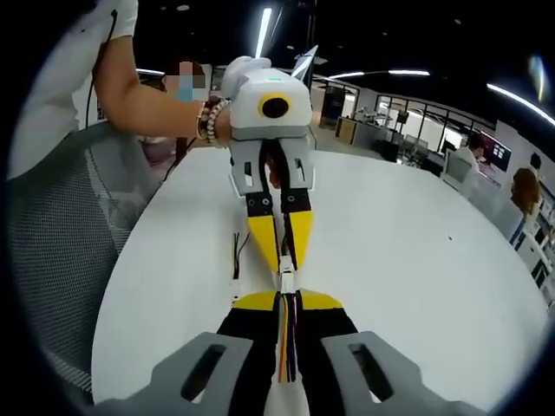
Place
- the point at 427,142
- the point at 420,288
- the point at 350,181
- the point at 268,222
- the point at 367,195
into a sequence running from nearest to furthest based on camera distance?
the point at 268,222, the point at 420,288, the point at 367,195, the point at 350,181, the point at 427,142

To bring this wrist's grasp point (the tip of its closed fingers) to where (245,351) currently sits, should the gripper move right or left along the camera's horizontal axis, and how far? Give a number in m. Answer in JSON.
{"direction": "left", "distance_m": 0.025}

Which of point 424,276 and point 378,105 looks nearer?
point 424,276

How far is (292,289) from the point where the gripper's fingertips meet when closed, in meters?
0.005

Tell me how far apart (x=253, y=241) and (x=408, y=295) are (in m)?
0.211

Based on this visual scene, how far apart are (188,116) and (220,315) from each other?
0.831 feet

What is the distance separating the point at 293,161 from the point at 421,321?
0.774 feet

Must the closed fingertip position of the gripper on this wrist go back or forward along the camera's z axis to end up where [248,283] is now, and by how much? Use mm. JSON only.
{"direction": "forward", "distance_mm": 49}

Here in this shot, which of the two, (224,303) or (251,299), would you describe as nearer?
(251,299)

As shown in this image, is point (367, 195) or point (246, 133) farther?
point (367, 195)

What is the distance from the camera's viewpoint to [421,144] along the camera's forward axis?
411.4 cm

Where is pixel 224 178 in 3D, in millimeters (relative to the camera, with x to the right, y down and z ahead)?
(-127, -72, 372)

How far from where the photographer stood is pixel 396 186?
1.563 feet

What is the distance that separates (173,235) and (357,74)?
22.014 ft

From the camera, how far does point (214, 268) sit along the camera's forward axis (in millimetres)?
186

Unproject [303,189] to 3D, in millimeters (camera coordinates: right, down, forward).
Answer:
(18, -21, 168)

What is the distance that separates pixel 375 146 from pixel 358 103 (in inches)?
72.43

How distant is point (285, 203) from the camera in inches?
6.37

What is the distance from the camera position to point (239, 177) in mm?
164

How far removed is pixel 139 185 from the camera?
26.1 cm

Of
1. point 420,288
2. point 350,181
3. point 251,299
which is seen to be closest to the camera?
point 251,299

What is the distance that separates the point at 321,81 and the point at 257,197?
256.54 inches

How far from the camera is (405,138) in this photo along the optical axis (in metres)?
4.459

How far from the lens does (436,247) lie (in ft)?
0.840

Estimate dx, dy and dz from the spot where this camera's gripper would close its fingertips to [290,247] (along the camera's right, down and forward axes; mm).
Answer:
(-5, -25, 26)

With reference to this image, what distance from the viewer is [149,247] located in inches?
7.44

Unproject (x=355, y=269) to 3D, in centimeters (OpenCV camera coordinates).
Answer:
(8.9, 7.1, 20.7)
